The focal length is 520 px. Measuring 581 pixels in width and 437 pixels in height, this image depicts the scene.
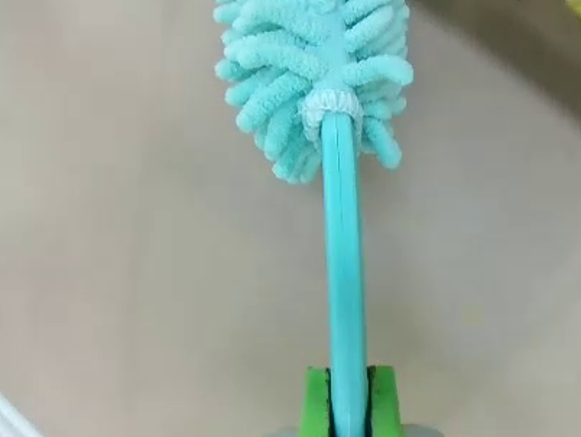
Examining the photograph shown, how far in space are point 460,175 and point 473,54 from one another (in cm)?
8.3

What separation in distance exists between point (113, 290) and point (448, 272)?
0.736 feet

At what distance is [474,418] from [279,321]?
0.143 meters

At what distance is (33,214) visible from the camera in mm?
358

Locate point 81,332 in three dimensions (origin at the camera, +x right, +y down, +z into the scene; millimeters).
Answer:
(-150, 79, 348)

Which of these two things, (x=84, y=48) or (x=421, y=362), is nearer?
(x=421, y=362)

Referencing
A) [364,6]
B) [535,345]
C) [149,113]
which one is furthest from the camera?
[149,113]

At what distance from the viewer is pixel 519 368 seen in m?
0.304

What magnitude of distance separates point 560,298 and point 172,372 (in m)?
0.262

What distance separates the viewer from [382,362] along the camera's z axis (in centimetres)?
31.8

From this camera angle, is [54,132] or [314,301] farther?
[54,132]

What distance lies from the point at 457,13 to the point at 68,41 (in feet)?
0.932

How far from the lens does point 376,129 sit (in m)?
0.155

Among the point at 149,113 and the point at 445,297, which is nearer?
the point at 445,297

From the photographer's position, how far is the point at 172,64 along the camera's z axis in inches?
13.69

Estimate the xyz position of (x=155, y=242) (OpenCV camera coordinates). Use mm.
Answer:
(-91, 15, 343)

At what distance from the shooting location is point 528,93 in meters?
0.313

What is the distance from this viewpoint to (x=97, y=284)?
0.348 meters

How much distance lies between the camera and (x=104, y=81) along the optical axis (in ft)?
1.164

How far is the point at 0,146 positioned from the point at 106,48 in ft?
0.376

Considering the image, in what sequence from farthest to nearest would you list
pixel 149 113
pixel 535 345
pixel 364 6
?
pixel 149 113 → pixel 535 345 → pixel 364 6

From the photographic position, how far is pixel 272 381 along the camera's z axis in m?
0.327

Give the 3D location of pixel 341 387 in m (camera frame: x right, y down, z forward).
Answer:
(0.012, 0.042, 0.124)
